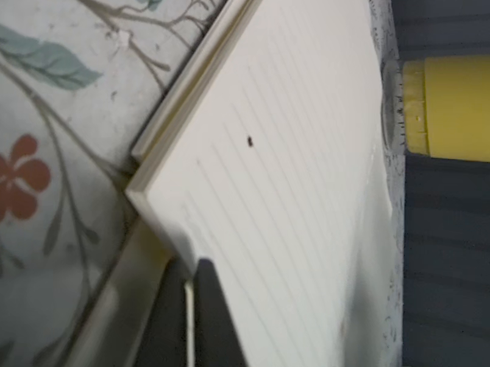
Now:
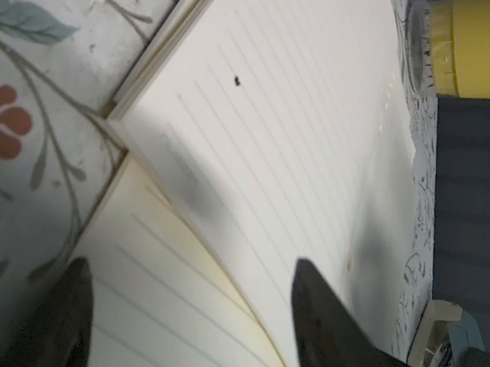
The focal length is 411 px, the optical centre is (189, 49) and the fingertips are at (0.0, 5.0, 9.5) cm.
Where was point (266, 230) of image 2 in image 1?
[273, 299]
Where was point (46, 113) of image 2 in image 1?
[65, 167]
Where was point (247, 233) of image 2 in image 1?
[257, 304]
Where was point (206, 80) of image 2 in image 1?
[222, 141]
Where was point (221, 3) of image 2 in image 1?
[235, 59]
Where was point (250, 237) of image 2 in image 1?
[260, 308]
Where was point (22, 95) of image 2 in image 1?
[43, 146]
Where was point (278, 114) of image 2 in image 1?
[284, 172]
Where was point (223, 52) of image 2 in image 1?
[237, 111]
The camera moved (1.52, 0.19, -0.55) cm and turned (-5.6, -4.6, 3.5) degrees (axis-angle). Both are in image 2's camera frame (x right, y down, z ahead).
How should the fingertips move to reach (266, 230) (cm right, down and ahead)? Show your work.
Match in image 1: (273, 299)
Lens distortion: small
With the camera's turn undone = (273, 299) rotated by (5.6, 4.6, -3.5) degrees = (316, 245)
Disparity in x = 316 − 266 = 50 px
Pixels from centre = 316 − 189 = 127 px
Depth = (focal length × move right − pixels from centre × move ahead) ÷ disparity = (411 × 1.52 − 127 × (-0.55)) ÷ 50 = (624.72 − (-69.85)) ÷ 50 = 694.57 ÷ 50 = 13.9 cm
Right of the camera ≈ 2.6 cm
Down from the camera ≈ 5.8 cm
From the fingertips = (right, down, depth) − fingertips = (2.6, 5.8, 13.9) − (0.0, 5.0, 9.5) = (2.6, 0.8, 4.4) cm
Between the fingers? no
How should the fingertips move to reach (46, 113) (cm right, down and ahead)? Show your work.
Match in image 1: (65, 167)
Lens distortion: small
With the camera's turn undone = (65, 167) rotated by (5.6, 4.6, -3.5) degrees = (109, 129)
Disparity in x = 109 − 46 = 63 px
Pixels from centre = 109 − 189 = -80 px
Depth = (focal length × move right − pixels from centre × move ahead) ÷ disparity = (411 × 1.52 − (-80) × (-0.55)) ÷ 63 = (624.72 − 44) ÷ 63 = 580.72 ÷ 63 = 9.2 cm
Right of the camera = (x − centre x) × depth ÷ focal length = (46 − 189) × 9.2 ÷ 411 = -3.2 cm
Down from the camera = (y − centre y) × depth ÷ focal length = (113 − 49) × 9.2 ÷ 411 = 1.4 cm
From the fingertips = (right, down, depth) − fingertips = (-3.2, 1.4, 9.2) − (0.0, 5.0, 9.5) = (-3.2, -3.6, -0.3) cm
Between the fingers? no
